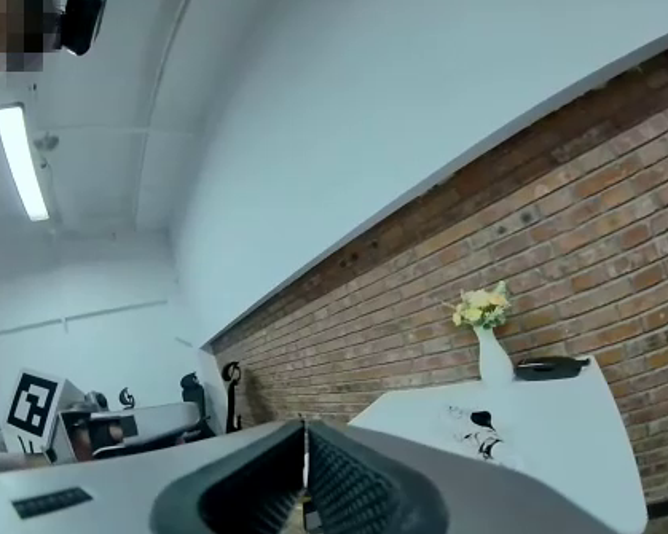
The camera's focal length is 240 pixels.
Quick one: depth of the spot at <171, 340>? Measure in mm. Close to 2215 millimeters.
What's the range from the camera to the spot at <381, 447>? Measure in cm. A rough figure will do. The depth is 8 centimeters.
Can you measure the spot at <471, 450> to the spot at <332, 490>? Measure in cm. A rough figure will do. About 47 centimeters apart.
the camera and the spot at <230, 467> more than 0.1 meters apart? no
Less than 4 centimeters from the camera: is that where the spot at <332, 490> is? no
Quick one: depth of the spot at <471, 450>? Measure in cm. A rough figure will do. The camera is 36 centimeters from the spot at <471, 450>.
